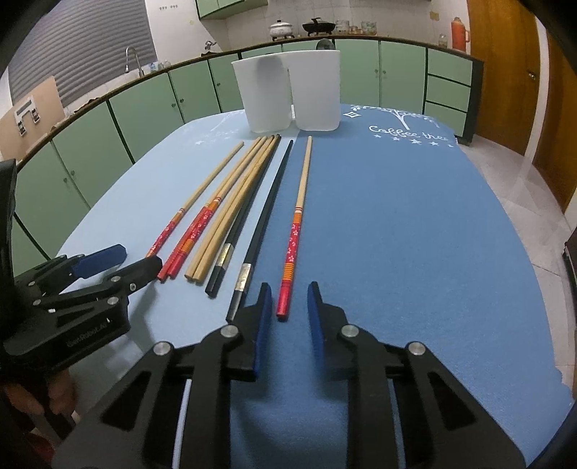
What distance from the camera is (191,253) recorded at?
160mm

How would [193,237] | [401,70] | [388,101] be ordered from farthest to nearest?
[388,101] > [401,70] > [193,237]

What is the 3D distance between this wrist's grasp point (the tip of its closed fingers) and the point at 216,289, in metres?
0.049

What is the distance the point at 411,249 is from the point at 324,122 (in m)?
0.227

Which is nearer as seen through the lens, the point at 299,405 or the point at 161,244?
the point at 299,405

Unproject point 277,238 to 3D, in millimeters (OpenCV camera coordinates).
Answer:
(-9, 2, 161)

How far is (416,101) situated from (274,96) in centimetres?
165.9

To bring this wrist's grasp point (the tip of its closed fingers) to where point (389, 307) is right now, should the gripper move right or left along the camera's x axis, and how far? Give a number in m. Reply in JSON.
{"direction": "right", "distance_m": 0.057}

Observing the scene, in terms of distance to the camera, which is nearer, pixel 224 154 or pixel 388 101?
pixel 224 154

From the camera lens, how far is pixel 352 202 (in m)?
0.178

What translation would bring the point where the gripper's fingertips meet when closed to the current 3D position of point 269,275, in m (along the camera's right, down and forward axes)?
(-0.014, -0.011, 0.011)

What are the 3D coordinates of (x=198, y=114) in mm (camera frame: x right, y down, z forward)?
(-727, -968, 1466)

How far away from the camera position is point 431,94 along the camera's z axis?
1165 millimetres

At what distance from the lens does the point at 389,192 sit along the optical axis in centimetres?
18.2

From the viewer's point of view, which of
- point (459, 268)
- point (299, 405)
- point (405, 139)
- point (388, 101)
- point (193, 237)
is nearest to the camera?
point (299, 405)

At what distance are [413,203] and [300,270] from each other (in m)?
0.116

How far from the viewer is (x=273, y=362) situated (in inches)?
4.00

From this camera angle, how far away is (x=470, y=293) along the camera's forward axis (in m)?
0.106

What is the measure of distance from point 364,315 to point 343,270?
0.033 meters

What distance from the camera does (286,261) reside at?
140 mm

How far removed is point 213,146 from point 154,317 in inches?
10.48

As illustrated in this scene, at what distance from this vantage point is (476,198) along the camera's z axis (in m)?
0.164

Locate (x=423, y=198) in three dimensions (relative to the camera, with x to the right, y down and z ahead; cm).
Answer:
(12.1, -3.3, 17.2)

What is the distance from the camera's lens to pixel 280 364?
10.0 centimetres

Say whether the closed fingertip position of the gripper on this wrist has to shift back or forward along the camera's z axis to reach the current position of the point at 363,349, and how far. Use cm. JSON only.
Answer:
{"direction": "back", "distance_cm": 6.3}

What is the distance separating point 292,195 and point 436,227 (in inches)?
4.98

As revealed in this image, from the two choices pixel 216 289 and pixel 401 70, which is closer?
pixel 216 289
